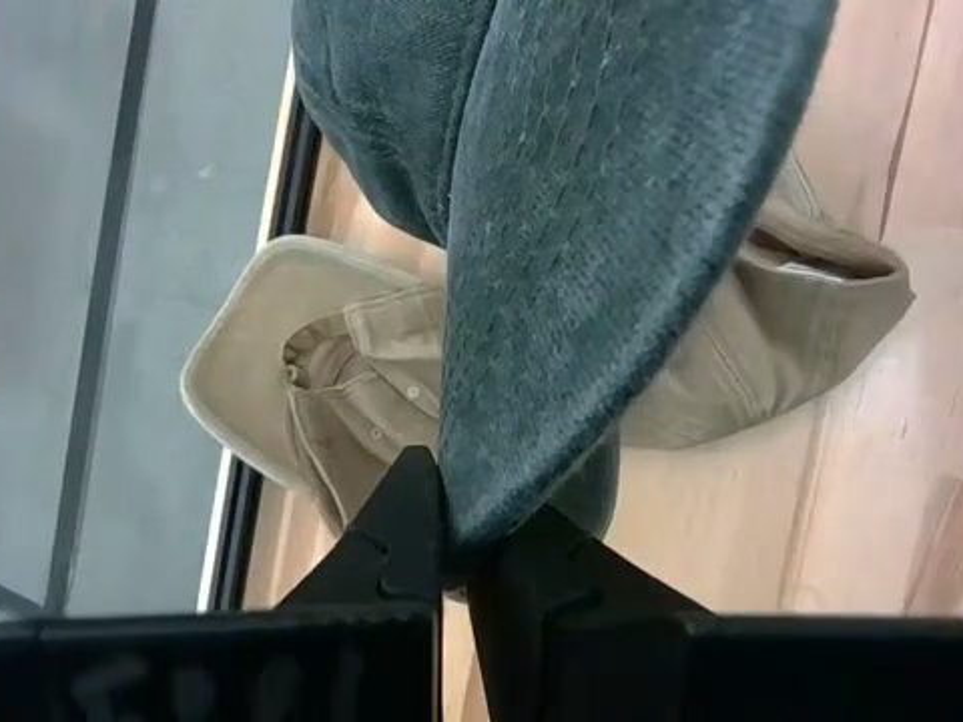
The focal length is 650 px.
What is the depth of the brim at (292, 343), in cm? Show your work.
Actual size ≈ 15.4 cm
Endpoints: (239, 455), (339, 245)
Size in the image = √((339 - 239)² + (455 - 245)²) = 233 px
Depth = focal length × actual size / size in the image = 650 × 15.4 / 233 = 43.0 cm
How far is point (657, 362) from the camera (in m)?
0.064
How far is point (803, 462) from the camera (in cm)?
36.0
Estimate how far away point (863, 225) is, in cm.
35.1
